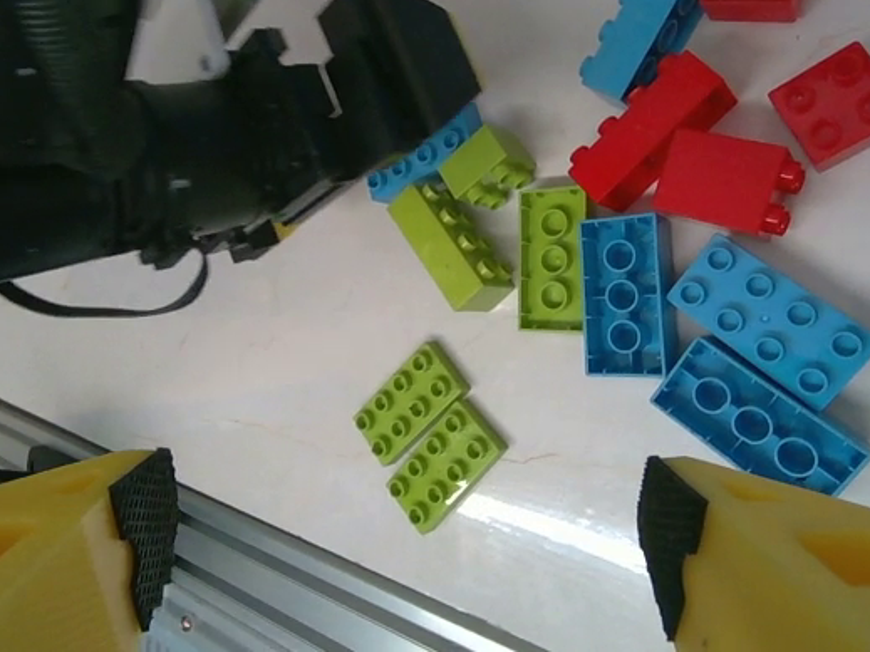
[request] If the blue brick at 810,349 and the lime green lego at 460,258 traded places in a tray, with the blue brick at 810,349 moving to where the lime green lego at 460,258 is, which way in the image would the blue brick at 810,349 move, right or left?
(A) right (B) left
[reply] (B)
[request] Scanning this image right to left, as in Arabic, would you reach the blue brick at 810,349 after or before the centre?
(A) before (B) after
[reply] (A)
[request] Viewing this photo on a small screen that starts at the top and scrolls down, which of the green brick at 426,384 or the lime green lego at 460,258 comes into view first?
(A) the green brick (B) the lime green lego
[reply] (B)
